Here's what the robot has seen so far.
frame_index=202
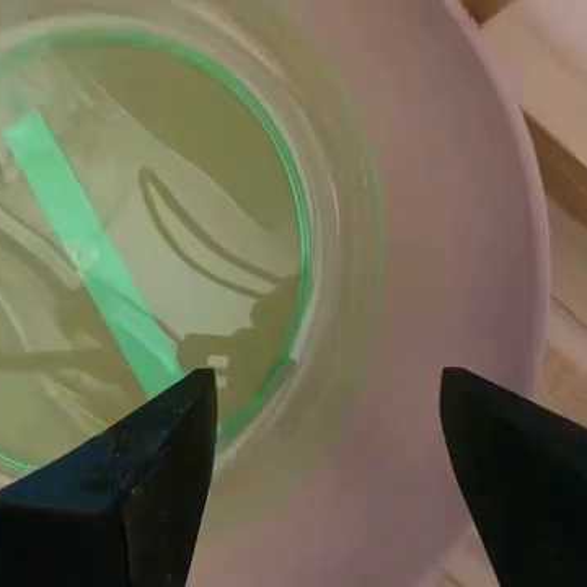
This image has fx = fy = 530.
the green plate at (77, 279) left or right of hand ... left
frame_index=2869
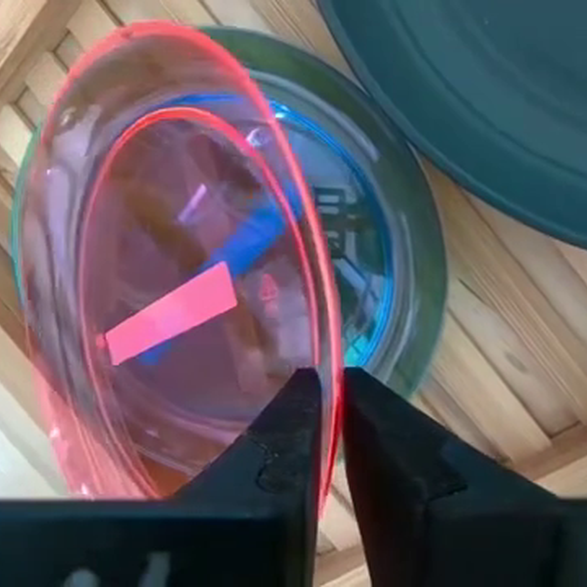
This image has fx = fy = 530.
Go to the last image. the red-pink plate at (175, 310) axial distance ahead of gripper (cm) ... 5.6
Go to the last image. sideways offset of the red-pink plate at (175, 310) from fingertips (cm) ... 4.5 to the left
